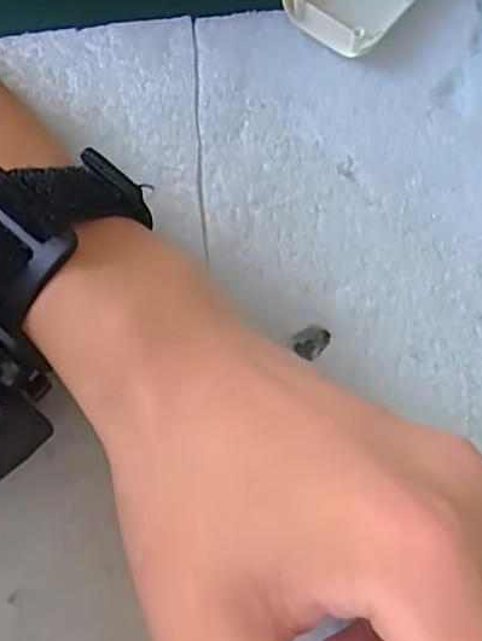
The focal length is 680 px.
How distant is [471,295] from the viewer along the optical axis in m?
0.23

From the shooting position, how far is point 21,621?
0.21m

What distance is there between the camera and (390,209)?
0.795 ft

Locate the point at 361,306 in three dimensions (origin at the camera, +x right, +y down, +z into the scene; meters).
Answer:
(0.042, -0.005, 0.233)

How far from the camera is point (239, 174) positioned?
0.24 metres

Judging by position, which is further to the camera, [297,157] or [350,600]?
[297,157]

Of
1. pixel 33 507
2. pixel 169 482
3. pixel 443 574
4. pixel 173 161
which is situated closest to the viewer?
pixel 443 574

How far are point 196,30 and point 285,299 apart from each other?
118 millimetres

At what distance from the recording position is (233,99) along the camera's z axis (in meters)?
0.25

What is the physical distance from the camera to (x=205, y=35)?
0.26m

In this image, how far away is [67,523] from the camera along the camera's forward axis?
218mm

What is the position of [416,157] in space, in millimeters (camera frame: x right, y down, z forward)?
(65, -61, 245)

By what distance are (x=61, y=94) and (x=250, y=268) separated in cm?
10.1

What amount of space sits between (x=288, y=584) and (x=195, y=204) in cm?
14.4

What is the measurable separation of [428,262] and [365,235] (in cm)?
2.4

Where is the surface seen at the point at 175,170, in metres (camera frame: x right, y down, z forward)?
(-0.024, -0.055, 0.245)

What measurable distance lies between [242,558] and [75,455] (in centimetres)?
9.9

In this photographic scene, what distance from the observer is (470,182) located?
0.793 ft

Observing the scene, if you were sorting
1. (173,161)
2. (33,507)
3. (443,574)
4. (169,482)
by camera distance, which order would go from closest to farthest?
(443,574) → (169,482) → (33,507) → (173,161)

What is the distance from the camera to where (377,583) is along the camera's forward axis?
130 millimetres

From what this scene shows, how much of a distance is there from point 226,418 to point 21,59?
0.18 metres

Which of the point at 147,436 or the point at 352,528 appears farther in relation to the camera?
the point at 147,436
